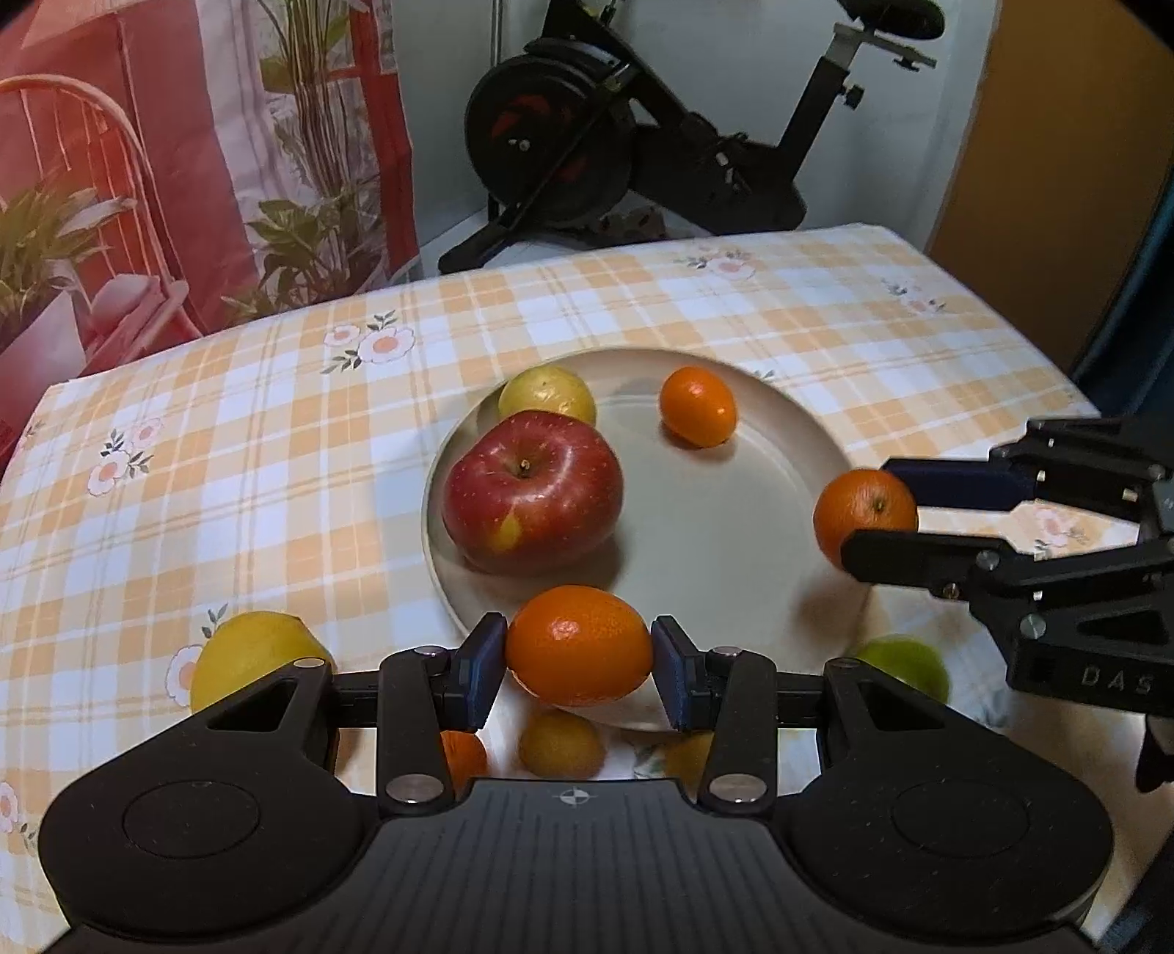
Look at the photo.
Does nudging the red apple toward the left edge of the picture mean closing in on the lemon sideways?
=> yes
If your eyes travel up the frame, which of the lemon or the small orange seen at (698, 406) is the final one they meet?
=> the small orange
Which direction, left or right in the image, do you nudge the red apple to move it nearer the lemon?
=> left
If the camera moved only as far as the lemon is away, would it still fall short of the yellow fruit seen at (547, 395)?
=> yes
